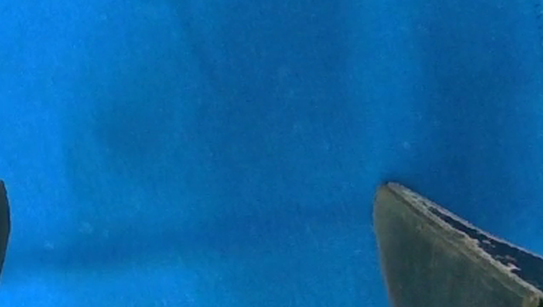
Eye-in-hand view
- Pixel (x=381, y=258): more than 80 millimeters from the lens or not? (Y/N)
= Y
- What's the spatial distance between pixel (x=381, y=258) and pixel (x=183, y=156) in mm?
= 57
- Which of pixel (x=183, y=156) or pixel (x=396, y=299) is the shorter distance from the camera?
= pixel (x=396, y=299)
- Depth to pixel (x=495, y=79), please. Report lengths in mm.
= 148
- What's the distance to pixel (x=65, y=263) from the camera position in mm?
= 186
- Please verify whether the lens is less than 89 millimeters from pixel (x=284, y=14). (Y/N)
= N
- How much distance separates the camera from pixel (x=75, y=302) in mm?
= 187
